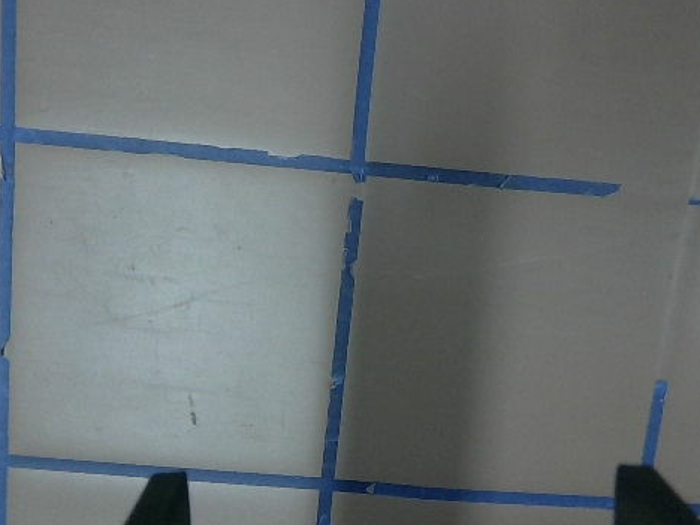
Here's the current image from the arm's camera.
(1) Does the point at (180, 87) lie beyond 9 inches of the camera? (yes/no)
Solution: yes
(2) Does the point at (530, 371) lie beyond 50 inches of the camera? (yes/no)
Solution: no
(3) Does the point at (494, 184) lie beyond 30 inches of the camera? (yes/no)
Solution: no
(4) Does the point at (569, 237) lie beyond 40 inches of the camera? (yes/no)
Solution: no
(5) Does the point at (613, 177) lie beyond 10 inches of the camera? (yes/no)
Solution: yes
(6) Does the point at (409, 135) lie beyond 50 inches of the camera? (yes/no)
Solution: no
